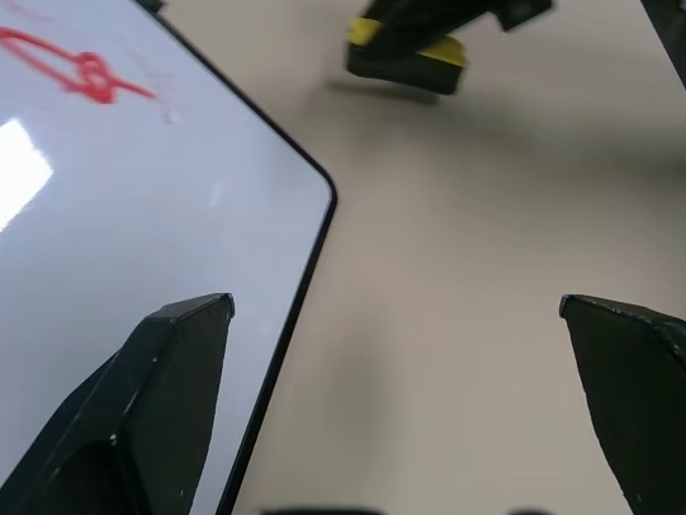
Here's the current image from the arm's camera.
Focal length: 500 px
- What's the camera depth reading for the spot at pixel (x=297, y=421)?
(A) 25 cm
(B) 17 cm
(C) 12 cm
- (B)
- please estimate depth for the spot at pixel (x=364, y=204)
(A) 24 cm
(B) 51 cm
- (A)
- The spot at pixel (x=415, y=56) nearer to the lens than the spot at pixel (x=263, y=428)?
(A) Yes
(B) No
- (B)
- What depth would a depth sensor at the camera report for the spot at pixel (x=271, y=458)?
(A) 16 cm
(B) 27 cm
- (A)
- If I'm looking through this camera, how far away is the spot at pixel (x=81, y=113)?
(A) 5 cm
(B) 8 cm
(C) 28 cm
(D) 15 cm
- (D)
